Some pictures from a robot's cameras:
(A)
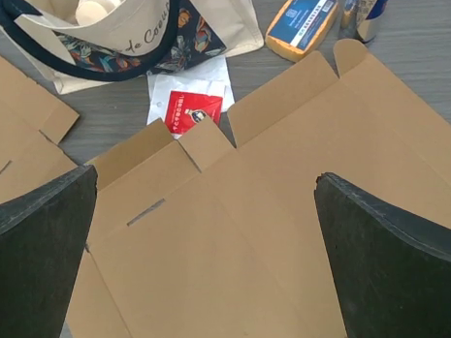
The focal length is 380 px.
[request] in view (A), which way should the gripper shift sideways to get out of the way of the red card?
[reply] Right
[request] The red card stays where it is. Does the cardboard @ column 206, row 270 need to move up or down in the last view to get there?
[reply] Up
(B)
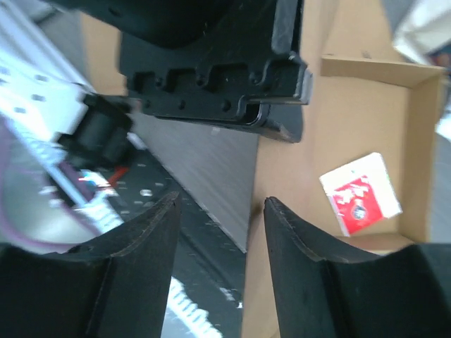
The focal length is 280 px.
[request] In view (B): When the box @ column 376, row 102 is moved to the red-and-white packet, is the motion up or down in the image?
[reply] Down
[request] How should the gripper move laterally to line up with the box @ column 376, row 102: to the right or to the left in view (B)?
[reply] Right
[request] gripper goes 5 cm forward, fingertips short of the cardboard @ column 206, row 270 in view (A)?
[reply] Yes
